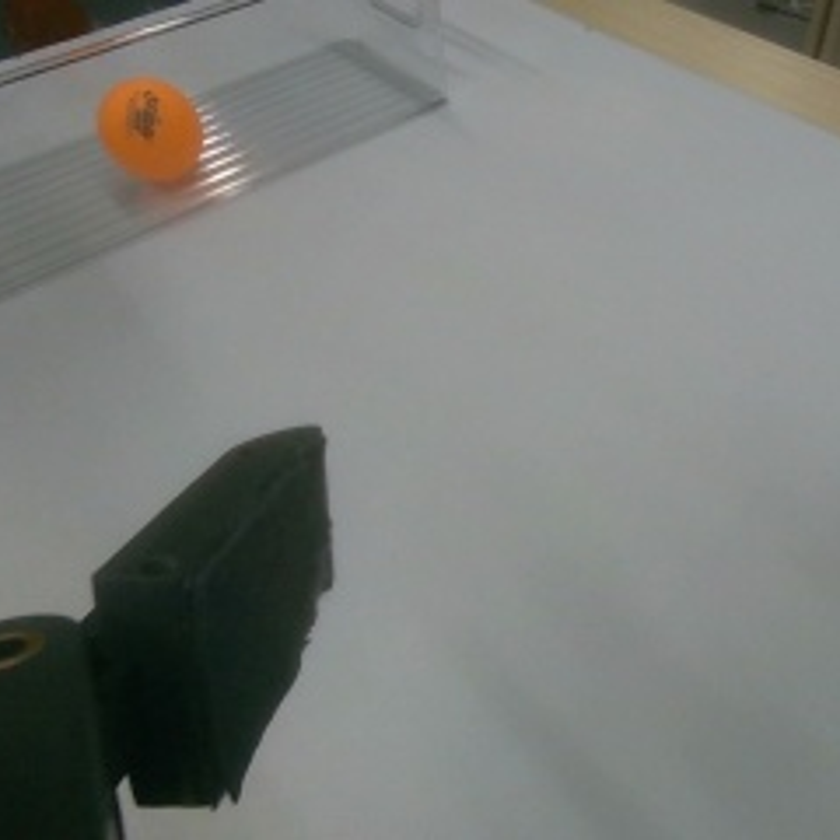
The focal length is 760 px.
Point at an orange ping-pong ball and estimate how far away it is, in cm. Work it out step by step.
Position in the image: (148, 113)
Endpoints: (118, 163), (184, 96)
Size in pixels = sqrt((184 - 118)^2 + (163 - 96)^2) = 94 px
Physical size: about 3.9 cm
Depth = focal length * physical size / size in pixels = 760 * 3.9 / 94 = 31.5 cm
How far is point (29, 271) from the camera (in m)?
0.297
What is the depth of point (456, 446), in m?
0.239
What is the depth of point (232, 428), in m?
0.245
